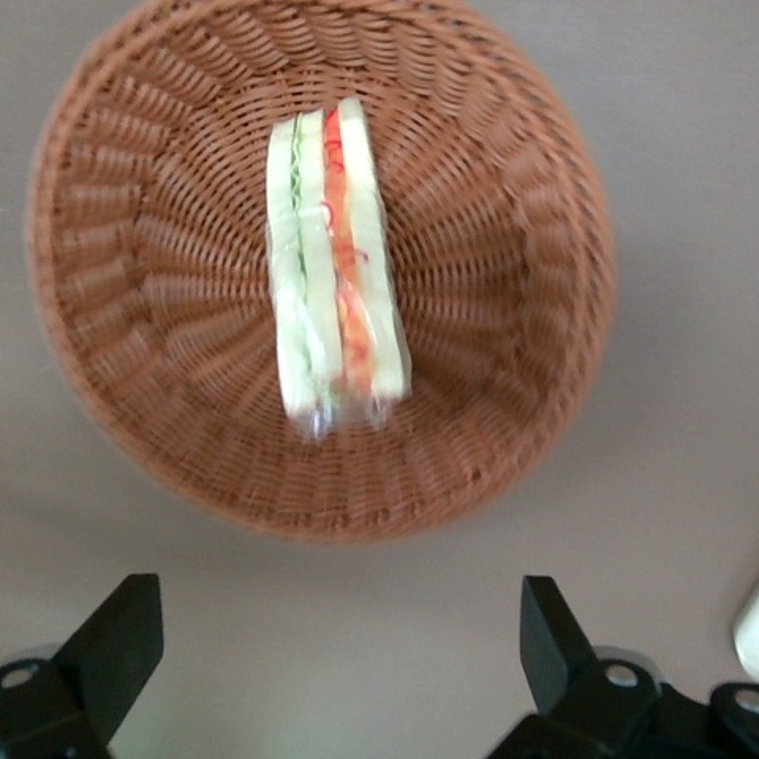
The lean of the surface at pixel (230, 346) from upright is 89 degrees.
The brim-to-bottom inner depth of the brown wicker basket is 47mm.
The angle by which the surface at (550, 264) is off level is 60 degrees.
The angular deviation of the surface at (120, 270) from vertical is 39 degrees.
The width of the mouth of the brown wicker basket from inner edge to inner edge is 277mm.
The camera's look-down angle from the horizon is 67 degrees.
